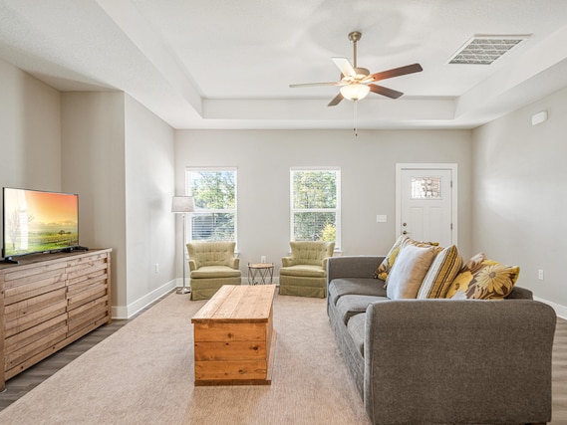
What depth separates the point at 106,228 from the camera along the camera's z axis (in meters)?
4.33

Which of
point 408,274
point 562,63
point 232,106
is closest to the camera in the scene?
point 408,274

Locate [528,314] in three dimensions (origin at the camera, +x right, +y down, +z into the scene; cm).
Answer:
(125, 52, 183)

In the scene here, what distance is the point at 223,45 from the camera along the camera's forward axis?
3.77 metres

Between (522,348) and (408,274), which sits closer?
(522,348)

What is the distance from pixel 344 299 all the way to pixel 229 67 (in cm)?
296

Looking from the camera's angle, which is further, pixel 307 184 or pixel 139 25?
pixel 307 184

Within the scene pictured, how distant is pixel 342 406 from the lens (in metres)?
2.25

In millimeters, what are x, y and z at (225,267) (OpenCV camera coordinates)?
(-847, 807, 5462)

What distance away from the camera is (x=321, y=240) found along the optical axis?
248 inches

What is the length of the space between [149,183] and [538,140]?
5.09 m

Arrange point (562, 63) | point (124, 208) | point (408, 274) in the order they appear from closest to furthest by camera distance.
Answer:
point (408, 274) < point (562, 63) < point (124, 208)

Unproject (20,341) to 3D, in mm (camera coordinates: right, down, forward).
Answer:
(-1947, 960, 2801)

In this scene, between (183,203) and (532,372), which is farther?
(183,203)

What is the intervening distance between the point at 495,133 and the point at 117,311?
575 cm

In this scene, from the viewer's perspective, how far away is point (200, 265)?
219 inches

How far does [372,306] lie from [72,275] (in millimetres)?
2865

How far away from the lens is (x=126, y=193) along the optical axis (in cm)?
435

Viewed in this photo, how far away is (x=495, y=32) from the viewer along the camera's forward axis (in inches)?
134

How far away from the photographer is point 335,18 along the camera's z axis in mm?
3217

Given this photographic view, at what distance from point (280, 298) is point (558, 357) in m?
3.23

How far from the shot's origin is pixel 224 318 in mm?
2531

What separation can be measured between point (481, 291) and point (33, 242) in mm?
3550
